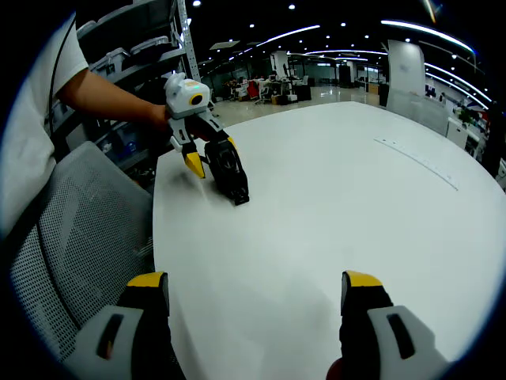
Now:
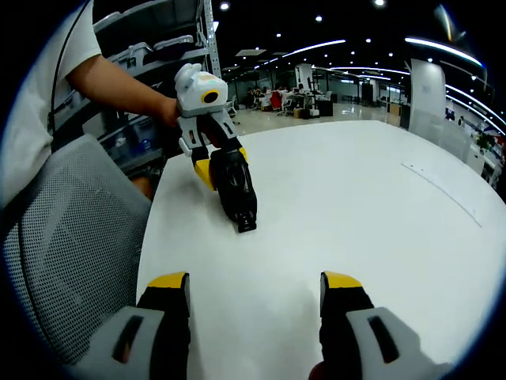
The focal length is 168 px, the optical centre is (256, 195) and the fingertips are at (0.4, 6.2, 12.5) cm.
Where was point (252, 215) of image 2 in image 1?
[244, 190]
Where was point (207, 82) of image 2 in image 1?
[193, 88]
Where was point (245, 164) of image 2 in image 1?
[234, 150]
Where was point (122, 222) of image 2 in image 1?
[128, 217]
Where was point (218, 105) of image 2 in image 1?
[203, 106]
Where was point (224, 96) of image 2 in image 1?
[207, 97]
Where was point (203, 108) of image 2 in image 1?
[191, 109]
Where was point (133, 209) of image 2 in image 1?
[136, 204]
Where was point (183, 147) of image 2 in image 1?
[175, 144]
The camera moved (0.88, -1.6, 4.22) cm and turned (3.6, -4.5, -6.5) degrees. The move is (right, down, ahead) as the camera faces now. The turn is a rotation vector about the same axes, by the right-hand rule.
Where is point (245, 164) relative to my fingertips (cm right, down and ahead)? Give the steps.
Match in image 1: (234, 150)
Lens distortion: small
With the camera's turn undone = (234, 150) rotated by (-3.6, 4.5, 6.5) degrees = (252, 160)
Shift in x = 252 − 245 = 7 px, too small to triangulate
Depth ≈ 21.2 cm
Right of the camera = (x − centre x) × depth ÷ focal length = (245 − 256) × 21.2 ÷ 168 = -1.4 cm
Down from the camera = (y − centre y) × depth ÷ focal length = (164 − 195) × 21.2 ÷ 168 = -3.9 cm
Offset = (right, down, depth) − fingertips = (-1.4, -3.9, 21.2) − (0.4, 6.2, 12.5) = (-1.8, -10.1, 8.7) cm
Would closing now pinch that exact spot? no
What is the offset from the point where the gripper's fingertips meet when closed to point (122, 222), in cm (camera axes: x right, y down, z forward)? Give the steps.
Match in image 1: (128, 217)
Lens distortion: too large to triangulate
Depth ≈ 20.7 cm
Right of the camera ≈ -21.9 cm
Down from the camera ≈ 4.3 cm
Offset = (right, down, depth) − fingertips = (-21.9, 4.3, 20.7) − (0.4, 6.2, 12.5) = (-22.3, -1.9, 8.2) cm
Would closing now pinch that exact spot? no
